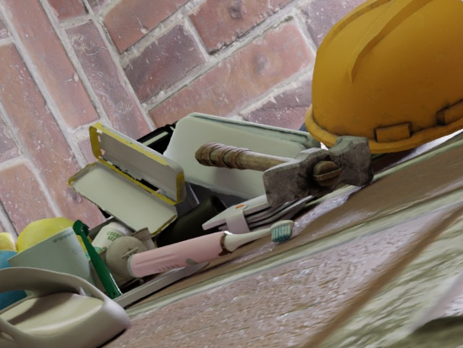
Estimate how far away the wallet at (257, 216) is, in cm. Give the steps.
Opposite edges: (206, 230), (307, 196)
Real size across the view ≈ 11.6 cm
Size in pixels = √((307 - 206)² + (230 - 196)²) = 107 px
Focal length ≈ 770 px
Distance from the camera = focal length × real size / size in pixels = 770 × 11.6 / 107 = 83.5 cm
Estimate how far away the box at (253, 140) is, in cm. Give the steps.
Opposite edges: (177, 122), (320, 147)
Real size across the view ≈ 19.9 cm
Size in pixels = √((320 - 177)² + (147 - 122)²) = 145 px
Distance from the camera = focal length × real size / size in pixels = 770 × 19.9 / 145 = 105.7 cm
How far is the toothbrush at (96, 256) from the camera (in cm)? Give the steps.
Opposite edges: (76, 220), (116, 298)
Real size across the view ≈ 10.5 cm
Size in pixels = √((116 - 76)² + (298 - 220)²) = 88 px
Distance from the camera = focal length × real size / size in pixels = 770 × 10.5 / 88 = 91.9 cm
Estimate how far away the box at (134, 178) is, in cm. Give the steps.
Opposite edges: (81, 169), (176, 218)
Real size across the view ≈ 15.3 cm
Size in pixels = √((176 - 81)² + (218 - 169)²) = 107 px
Distance from the camera = focal length × real size / size in pixels = 770 × 15.3 / 107 = 110.1 cm
